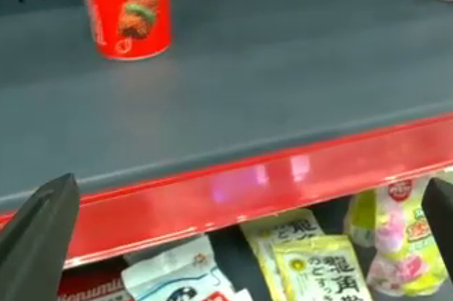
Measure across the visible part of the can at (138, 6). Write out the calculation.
Physical size ≈ 6.5 cm
Endpoints: (87, 11), (168, 4)
Apparent size = √((168 − 87)² + (11 − 4)²) = 81 px
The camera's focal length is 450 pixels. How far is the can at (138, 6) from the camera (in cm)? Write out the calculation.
Depth = focal length × physical size / apparent size = 450 × 6.5 / 81 = 36.1 cm
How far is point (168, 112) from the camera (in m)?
0.318
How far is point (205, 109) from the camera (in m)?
0.319
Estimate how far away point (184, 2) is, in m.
0.473
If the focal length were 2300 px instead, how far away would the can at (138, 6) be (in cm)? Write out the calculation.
Depth = focal length × physical size / apparent size = 2300 × 6.5 / 81 = 184.6 cm
